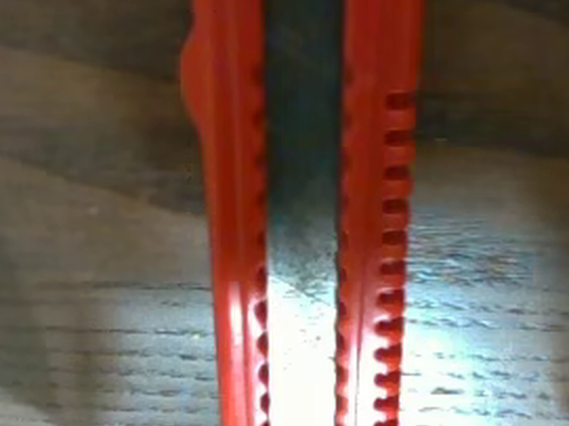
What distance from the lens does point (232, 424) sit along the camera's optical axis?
9.1 centimetres

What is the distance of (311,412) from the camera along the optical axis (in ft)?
0.31

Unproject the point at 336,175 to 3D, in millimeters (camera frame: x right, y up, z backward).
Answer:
(6, 4, -83)

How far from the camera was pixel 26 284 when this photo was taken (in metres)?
0.10

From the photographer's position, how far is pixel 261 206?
83 millimetres

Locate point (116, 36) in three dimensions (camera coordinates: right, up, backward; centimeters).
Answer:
(-2.0, 2.1, -8.6)

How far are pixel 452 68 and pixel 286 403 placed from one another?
50 mm

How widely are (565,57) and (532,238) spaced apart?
0.02m

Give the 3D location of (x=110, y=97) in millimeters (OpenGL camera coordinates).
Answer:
(-22, 14, -88)

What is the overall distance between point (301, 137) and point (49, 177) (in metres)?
0.03

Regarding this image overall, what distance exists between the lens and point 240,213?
0.270 ft

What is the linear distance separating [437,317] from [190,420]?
0.04 m

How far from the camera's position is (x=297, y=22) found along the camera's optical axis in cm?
7.8

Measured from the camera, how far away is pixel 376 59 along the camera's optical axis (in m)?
0.08

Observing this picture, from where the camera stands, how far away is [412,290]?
94 millimetres

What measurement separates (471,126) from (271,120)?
0.03 metres

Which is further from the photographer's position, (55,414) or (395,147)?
(55,414)

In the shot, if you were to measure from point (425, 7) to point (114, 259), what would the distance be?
52mm

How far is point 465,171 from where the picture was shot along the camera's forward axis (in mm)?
89
